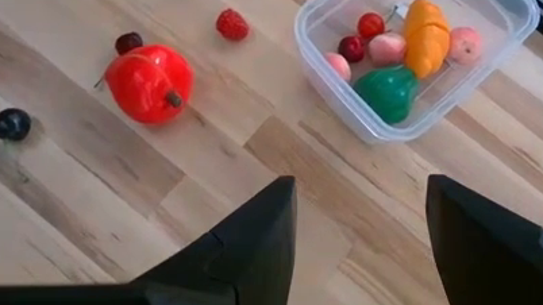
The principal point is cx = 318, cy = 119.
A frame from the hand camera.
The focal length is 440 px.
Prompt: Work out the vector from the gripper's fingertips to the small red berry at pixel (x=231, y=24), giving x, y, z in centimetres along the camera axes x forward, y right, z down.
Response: (25.8, -9.0, -9.6)

